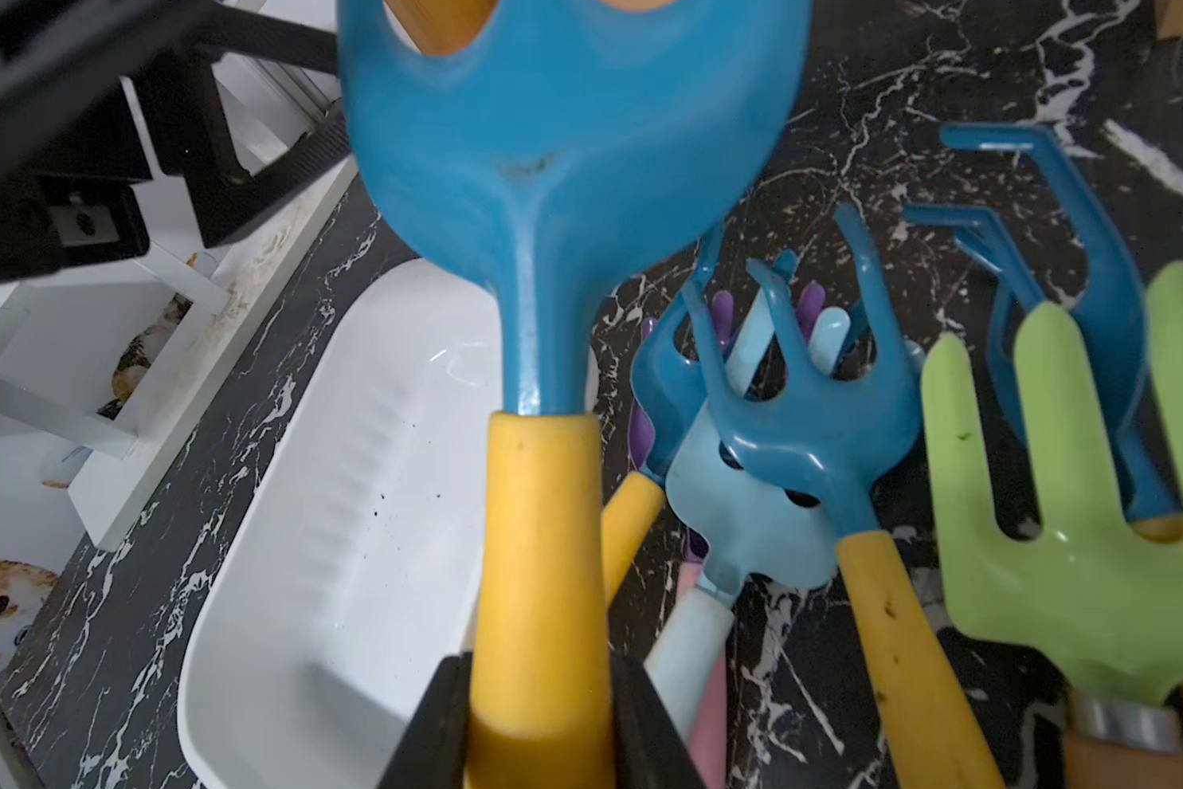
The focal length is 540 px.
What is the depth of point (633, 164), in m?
0.089
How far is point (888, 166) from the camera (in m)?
0.260
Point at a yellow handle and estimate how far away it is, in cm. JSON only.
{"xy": [946, 767], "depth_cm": 13.6}
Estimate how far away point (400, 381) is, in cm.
35.2
